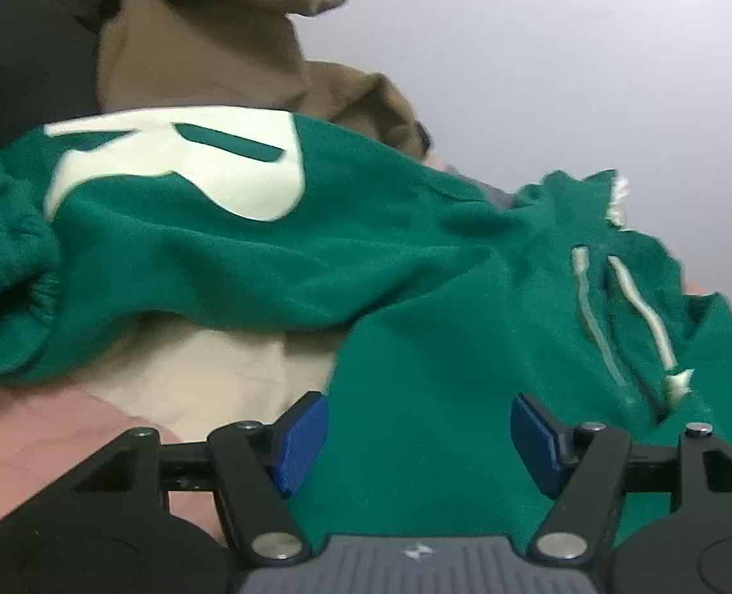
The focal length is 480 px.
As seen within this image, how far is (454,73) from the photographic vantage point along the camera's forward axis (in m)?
1.511

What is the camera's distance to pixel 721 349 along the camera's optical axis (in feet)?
1.427

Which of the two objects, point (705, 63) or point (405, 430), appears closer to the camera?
point (405, 430)

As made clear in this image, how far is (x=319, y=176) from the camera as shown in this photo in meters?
0.373

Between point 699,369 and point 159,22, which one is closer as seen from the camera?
point 159,22

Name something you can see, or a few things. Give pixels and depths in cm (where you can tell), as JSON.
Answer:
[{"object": "pink bedcover", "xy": [2, 453]}, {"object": "green hoodie", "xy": [422, 273], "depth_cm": 32.5}, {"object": "cuff", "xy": [2, 305], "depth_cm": 20.8}]

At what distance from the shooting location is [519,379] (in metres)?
0.285

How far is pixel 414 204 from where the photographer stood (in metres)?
0.476

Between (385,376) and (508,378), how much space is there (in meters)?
0.078

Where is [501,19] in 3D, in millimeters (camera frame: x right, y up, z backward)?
(421, 927, -1388)

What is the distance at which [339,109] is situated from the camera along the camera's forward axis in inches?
20.48

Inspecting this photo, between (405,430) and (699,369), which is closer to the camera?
(405,430)

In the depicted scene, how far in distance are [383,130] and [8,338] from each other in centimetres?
45.7

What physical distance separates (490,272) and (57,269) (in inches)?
10.22

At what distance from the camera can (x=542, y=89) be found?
4.810 feet

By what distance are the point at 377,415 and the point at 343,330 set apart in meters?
0.079

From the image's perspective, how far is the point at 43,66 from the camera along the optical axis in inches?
11.37

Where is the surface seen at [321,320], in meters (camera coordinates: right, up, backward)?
(-0.027, -0.014, -0.289)
